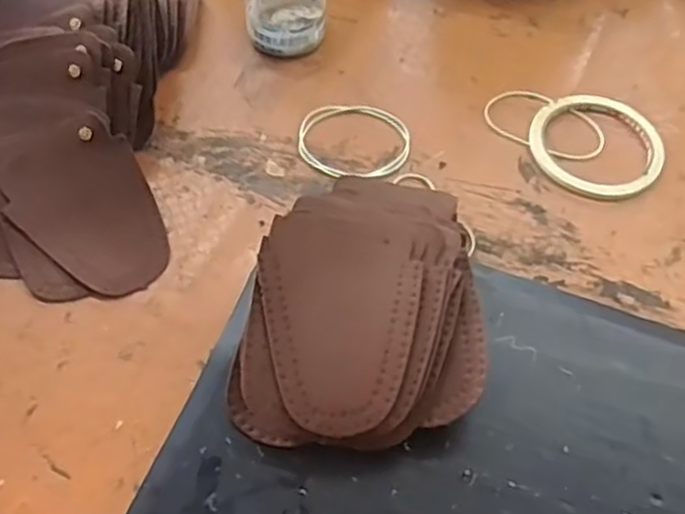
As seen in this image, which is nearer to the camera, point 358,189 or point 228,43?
point 358,189

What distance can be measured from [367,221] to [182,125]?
0.619 feet

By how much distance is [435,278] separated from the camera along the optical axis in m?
0.401

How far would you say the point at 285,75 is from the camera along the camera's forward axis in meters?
0.563

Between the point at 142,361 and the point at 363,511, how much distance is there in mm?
160

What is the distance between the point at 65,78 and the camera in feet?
1.609

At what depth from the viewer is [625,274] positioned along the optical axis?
1.534 feet

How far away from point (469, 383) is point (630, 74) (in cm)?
33.0

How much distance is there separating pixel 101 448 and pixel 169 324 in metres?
0.084

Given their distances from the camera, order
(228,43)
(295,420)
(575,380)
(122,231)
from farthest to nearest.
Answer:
(228,43)
(122,231)
(575,380)
(295,420)

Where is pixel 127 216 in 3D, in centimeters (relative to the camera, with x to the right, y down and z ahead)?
(-14.3, -2.7, 47.0)

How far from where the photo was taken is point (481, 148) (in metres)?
0.527

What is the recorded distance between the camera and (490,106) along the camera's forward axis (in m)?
0.551

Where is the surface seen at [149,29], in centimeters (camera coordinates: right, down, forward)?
(-14.0, -16.5, 51.8)

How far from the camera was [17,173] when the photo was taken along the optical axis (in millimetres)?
475

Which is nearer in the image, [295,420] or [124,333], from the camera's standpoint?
[295,420]

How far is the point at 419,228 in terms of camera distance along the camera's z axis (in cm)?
42.4

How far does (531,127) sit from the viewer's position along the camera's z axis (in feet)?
1.750

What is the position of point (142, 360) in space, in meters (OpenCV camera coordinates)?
(-0.121, 0.062, 0.426)

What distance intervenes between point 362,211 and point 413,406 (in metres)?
0.125

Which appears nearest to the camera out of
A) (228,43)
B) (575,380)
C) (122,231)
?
(575,380)

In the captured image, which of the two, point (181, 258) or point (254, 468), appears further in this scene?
point (181, 258)

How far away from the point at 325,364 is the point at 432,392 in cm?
5.8
